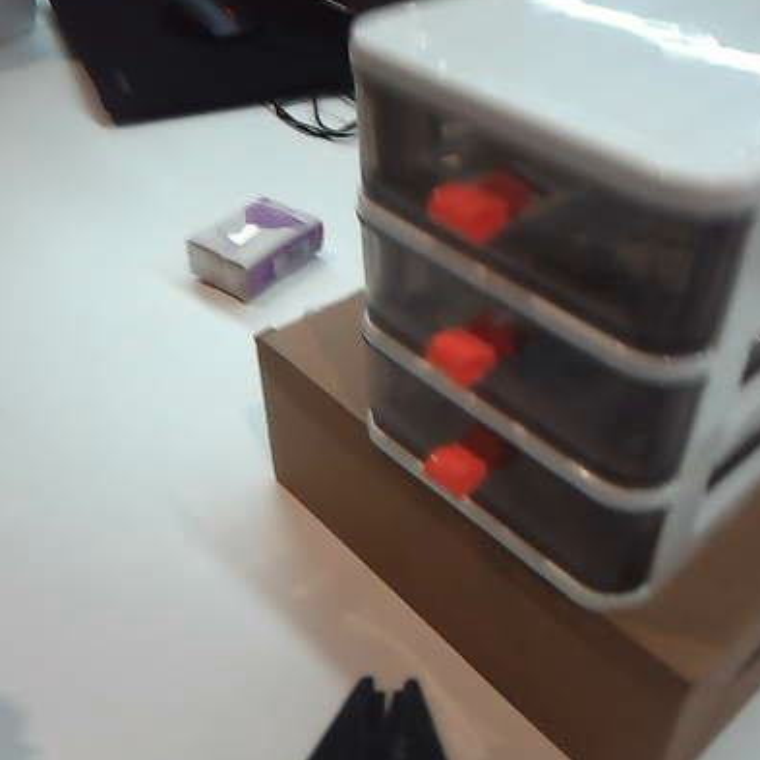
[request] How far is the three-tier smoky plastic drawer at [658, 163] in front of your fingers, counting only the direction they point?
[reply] 4.7 in from the fingertips.
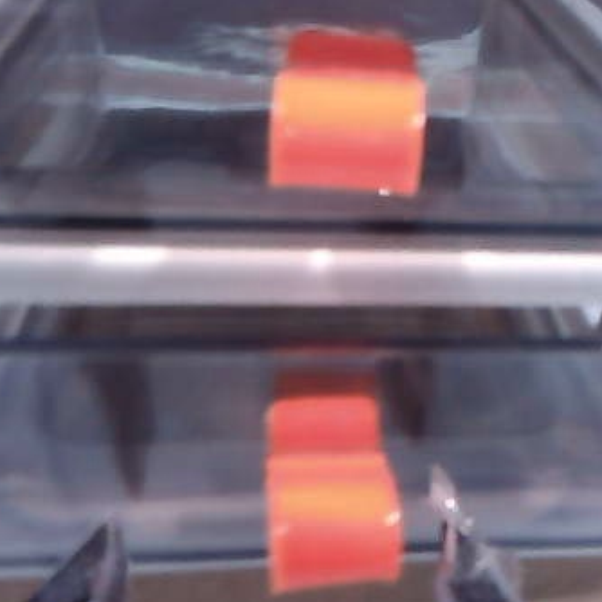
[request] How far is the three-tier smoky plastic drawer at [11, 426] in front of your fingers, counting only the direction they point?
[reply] 1.1 in from the fingertips.
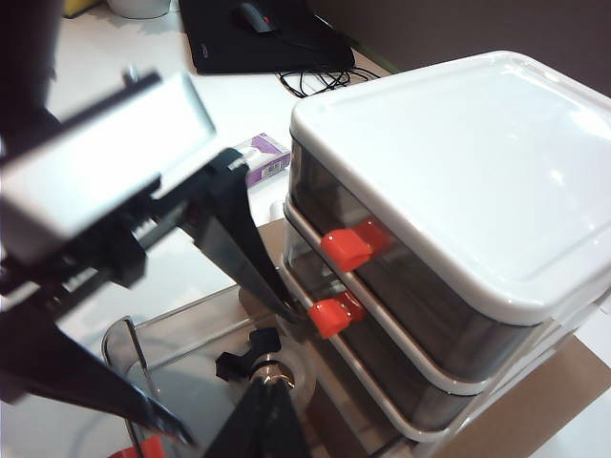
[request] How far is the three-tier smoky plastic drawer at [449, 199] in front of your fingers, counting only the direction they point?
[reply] 3.1 in from the fingertips.
